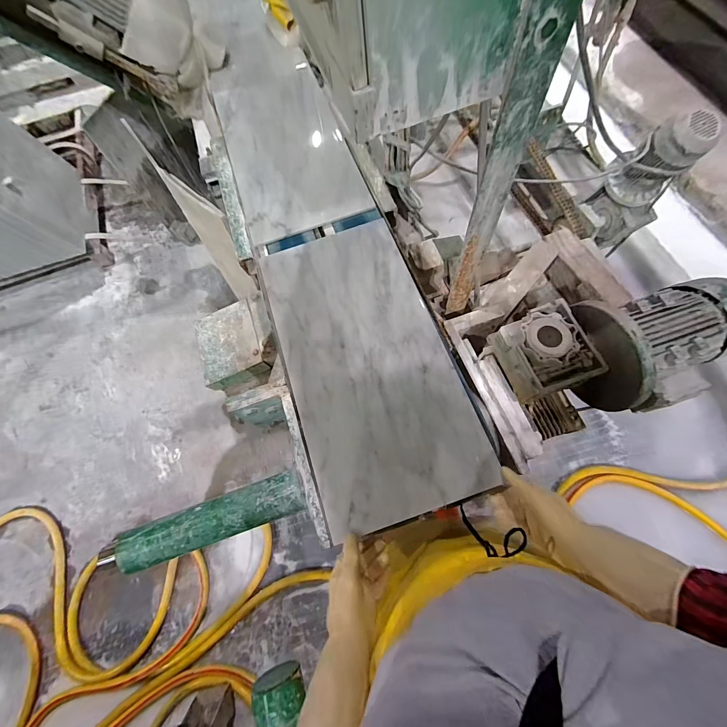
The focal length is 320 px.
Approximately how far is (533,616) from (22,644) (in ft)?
5.237

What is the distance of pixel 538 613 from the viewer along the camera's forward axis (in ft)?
0.878

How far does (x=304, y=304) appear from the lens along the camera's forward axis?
26.94 inches

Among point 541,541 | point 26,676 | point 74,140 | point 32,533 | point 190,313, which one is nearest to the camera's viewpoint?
point 541,541

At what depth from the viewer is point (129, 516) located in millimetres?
1226

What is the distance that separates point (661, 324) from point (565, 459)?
3.081 ft

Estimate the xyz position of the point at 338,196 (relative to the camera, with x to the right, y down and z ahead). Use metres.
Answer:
(-0.062, -0.409, 0.781)

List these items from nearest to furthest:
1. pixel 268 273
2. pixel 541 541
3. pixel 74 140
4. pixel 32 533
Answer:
pixel 541 541
pixel 268 273
pixel 32 533
pixel 74 140

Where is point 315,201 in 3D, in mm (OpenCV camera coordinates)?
(-118, -398, 782)

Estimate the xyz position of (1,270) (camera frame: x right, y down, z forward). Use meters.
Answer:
(-1.675, -0.429, 1.473)

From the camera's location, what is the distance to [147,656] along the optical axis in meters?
1.056

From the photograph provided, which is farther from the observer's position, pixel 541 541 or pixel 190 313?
pixel 190 313

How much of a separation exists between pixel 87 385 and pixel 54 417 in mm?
174

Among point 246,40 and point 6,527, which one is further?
point 6,527

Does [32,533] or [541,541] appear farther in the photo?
[32,533]

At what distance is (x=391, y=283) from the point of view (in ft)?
2.242

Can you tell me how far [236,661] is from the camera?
1.035 m

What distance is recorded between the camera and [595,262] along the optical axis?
0.886 m

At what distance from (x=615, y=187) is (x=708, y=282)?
0.823m

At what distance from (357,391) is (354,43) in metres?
0.469

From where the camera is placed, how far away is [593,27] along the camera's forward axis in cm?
144.9

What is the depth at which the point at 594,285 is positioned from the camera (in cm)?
85.0

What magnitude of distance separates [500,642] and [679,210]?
2.475 metres
